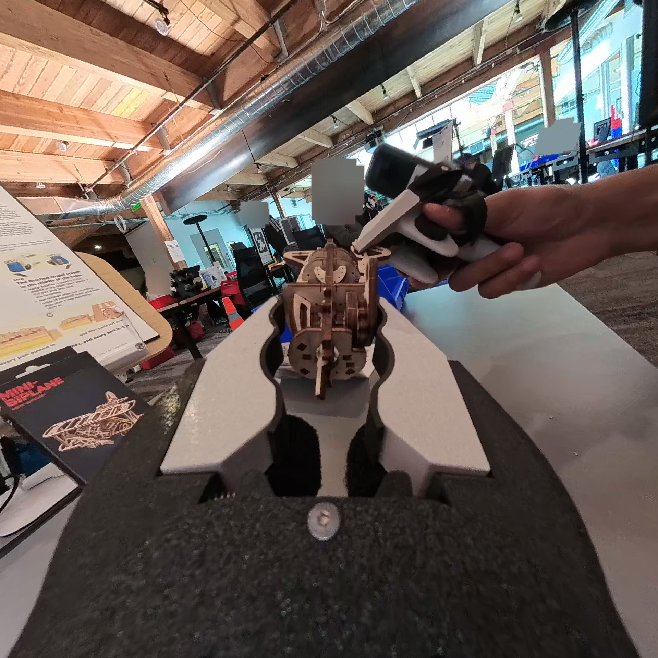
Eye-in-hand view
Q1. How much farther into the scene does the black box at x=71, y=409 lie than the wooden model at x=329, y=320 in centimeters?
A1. 19.1

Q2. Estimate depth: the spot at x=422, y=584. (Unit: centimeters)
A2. 4.3

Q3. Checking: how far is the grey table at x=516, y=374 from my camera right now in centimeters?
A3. 27.1

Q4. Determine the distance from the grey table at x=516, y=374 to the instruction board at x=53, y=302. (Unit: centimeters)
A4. 61.1

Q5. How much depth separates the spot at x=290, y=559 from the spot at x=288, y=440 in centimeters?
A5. 21.4

